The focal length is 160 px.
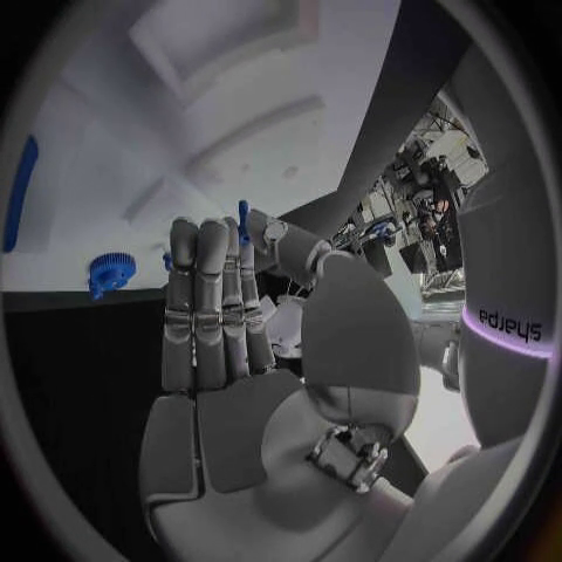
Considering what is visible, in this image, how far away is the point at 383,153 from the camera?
0.18 meters

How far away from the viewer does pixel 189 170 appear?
10.0 centimetres

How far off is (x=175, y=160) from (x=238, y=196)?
0.08m

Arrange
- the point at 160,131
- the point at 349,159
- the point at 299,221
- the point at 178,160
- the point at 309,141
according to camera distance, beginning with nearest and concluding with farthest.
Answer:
the point at 160,131 → the point at 178,160 → the point at 309,141 → the point at 349,159 → the point at 299,221

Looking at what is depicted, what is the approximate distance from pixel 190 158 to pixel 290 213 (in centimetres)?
19.9

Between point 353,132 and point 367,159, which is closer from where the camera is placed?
point 353,132

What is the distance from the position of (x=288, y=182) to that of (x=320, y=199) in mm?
112

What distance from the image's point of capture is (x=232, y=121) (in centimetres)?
8.1

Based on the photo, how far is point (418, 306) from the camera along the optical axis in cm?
275.8

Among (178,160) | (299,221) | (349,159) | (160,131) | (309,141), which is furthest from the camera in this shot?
(299,221)

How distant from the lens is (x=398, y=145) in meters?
0.16

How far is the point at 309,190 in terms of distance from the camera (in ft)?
0.69

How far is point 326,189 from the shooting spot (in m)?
0.23

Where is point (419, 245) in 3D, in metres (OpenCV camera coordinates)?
(2.584, -0.496, 2.185)

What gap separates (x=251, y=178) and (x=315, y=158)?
0.233 ft

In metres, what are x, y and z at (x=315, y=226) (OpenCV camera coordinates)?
(0.098, -0.112, 0.404)

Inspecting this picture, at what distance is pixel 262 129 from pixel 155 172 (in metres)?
0.08

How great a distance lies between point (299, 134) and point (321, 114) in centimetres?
2.3

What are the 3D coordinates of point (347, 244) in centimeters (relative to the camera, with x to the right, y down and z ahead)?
(55.3, -22.7, 119.6)

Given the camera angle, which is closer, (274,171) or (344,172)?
(274,171)

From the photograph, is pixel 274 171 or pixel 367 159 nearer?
pixel 274 171

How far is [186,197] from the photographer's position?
12.3 cm

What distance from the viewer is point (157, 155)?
0.07m
